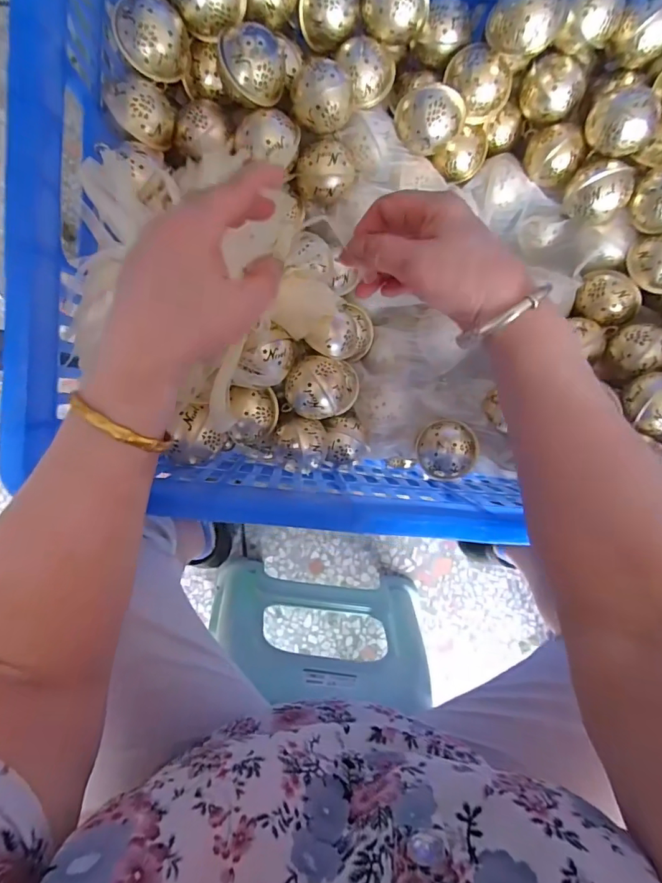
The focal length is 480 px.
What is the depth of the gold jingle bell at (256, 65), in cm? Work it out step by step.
Edges: (251, 22), (252, 107)
Physical span ≈ 7.0 cm
Span in pixels = √((252 − 251)² + (107 − 22)²) = 85 px
Depth = focal length × physical span ÷ span in pixels = 480 × 7.0 ÷ 85 = 39.5 cm
